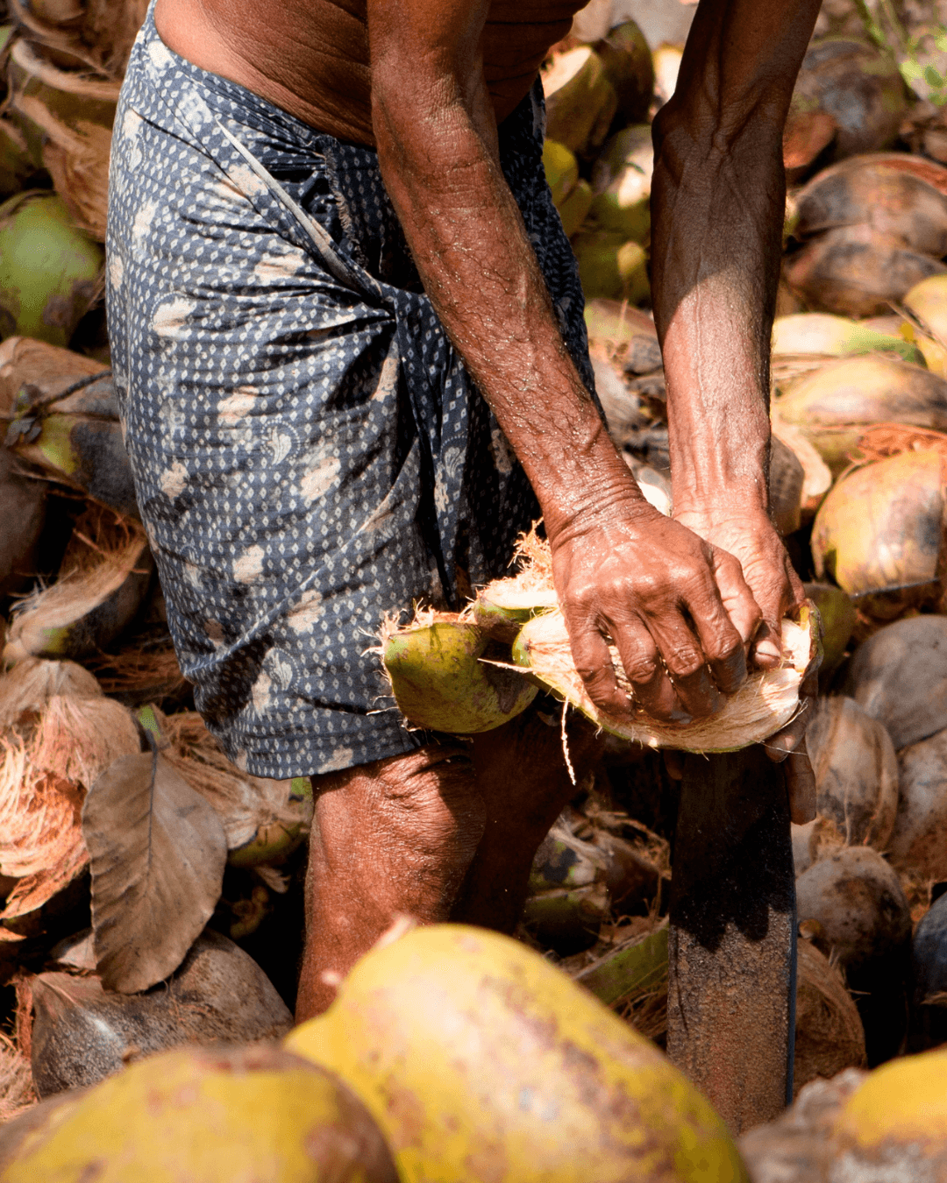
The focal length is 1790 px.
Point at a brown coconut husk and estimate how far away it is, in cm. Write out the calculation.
Location: (824, 1021)
Endpoints: (814, 945), (829, 1078)
Size in pixels = √((829 − 814)² + (1078 − 945)²) = 134 px
Physical size ≈ 9.2 cm
Depth = focal length × physical size ÷ size in pixels = 1790 × 9.2 ÷ 134 = 122.9 cm
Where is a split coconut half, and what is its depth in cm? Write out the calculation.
Location: (541, 655)
Endpoints: (381, 648), (797, 697)
Size in pixels = √((797 − 381)² + (697 − 648)²) = 419 px
Physical size ≈ 22.7 cm
Depth = focal length × physical size ÷ size in pixels = 1790 × 22.7 ÷ 419 = 97.0 cm
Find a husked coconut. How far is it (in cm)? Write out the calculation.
Location: (854, 771)
Endpoints: (834, 697), (876, 849)
Size in pixels = √((876 − 834)² + (849 − 697)²) = 158 px
Physical size ≈ 13.4 cm
Depth = focal length × physical size ÷ size in pixels = 1790 × 13.4 ÷ 158 = 151.8 cm
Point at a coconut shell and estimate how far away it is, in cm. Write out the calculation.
Location: (149, 1016)
Endpoints: (33, 1043), (273, 988)
Size in pixels = √((273 − 33)² + (1043 − 988)²) = 246 px
Physical size ≈ 16.7 cm
Depth = focal length × physical size ÷ size in pixels = 1790 × 16.7 ÷ 246 = 121.5 cm
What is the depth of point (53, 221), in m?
1.546
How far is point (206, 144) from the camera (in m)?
1.030
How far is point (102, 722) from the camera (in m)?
1.335
